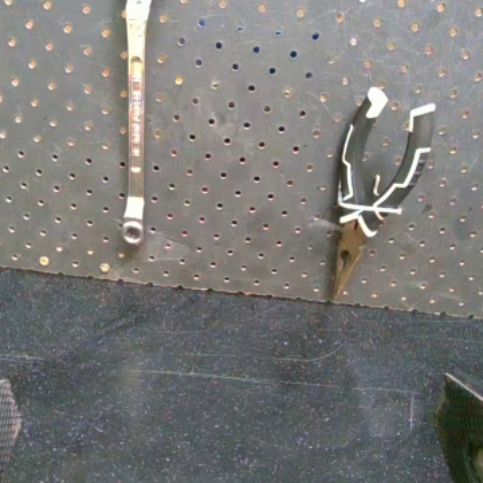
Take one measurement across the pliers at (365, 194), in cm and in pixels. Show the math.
Actual size ≈ 4.9 cm
Edge pixels: (338, 183), (400, 208)
Size in the image = √((400 - 338)² + (208 - 183)²) = 67 px
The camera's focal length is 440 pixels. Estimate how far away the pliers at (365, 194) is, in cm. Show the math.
Distance from the camera = focal length · actual size / size in the image = 440 · 4.9 / 67 = 32.2 cm
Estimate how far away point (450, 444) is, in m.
0.09
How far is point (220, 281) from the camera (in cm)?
38.0
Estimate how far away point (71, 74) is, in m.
0.31
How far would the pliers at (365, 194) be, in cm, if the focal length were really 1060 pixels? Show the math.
Distance from the camera = focal length · actual size / size in the image = 1060 · 4.9 / 67 = 77.5 cm
